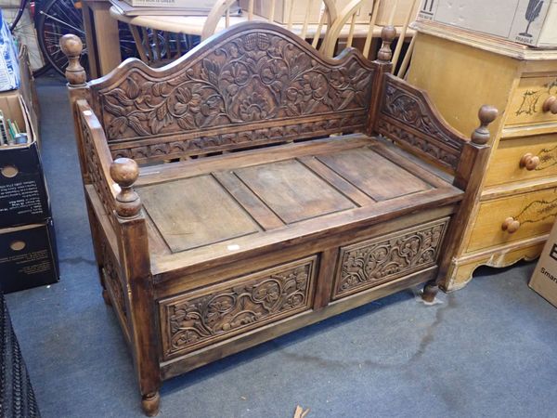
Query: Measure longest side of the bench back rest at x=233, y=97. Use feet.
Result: 2.9 feet.
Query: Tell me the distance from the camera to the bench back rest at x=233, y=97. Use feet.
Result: 7.6 feet.
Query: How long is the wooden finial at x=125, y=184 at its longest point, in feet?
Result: 0.5 feet.
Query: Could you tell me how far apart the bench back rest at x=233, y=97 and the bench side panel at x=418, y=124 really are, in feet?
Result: 2.1 feet.
